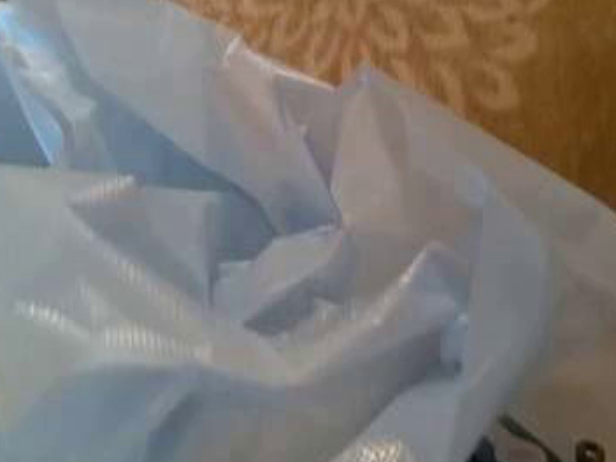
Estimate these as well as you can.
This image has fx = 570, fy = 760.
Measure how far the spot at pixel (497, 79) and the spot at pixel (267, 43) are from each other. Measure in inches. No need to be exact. 10
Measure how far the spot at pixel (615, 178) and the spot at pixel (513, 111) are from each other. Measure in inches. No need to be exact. 4
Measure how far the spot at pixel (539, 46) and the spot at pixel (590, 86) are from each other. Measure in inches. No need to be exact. 2
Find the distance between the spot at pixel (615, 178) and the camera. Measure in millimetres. 465
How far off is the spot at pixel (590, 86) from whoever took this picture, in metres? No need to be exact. 0.49
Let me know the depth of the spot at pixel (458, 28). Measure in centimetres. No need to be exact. 55
